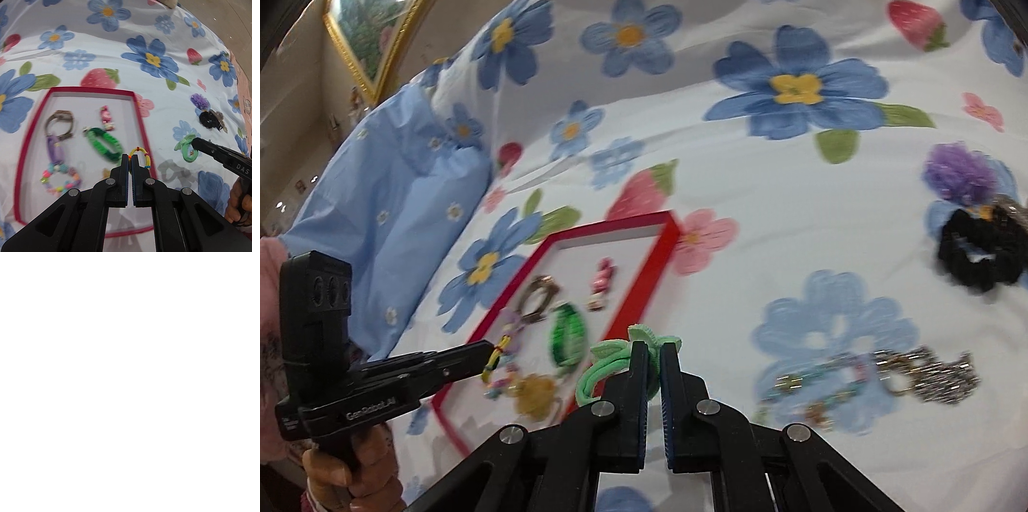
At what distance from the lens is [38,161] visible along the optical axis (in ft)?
0.506

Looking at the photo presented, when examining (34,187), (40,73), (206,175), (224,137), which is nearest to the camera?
(34,187)

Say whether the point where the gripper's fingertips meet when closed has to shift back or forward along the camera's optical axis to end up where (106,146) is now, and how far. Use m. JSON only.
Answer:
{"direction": "forward", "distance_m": 0.078}

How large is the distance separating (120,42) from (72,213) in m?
0.552

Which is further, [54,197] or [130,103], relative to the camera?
[130,103]

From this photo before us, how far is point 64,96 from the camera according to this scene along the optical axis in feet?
0.852

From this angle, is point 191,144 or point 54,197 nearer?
point 54,197

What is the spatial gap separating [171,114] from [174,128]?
4.9cm

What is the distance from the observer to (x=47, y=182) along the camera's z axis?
13.9 centimetres

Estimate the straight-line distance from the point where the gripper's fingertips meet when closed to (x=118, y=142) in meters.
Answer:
0.078

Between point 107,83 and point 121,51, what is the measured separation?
208 mm

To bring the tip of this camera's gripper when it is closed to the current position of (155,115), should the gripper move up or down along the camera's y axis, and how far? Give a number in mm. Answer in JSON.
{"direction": "up", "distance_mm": 63}

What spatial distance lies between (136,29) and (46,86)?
0.426 meters

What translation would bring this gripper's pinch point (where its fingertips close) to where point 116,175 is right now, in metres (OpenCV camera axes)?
(-0.010, 0.002, -0.043)

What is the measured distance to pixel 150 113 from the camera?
0.974ft

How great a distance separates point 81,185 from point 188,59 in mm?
715

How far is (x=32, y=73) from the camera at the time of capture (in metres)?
0.258

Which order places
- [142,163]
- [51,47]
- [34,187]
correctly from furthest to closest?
[51,47] > [142,163] > [34,187]

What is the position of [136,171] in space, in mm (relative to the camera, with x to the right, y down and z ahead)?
(8, 36, 91)

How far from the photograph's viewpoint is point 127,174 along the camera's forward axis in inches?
3.47

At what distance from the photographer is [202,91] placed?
509mm

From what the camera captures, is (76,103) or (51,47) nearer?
(76,103)

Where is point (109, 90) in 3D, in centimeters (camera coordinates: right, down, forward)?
(-4.1, -8.6, 28.2)

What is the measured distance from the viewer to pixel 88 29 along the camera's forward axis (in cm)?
34.4

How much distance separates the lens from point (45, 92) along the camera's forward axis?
249mm

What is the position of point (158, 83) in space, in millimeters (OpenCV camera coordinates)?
(109, -146, 383)

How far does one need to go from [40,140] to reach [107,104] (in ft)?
0.554
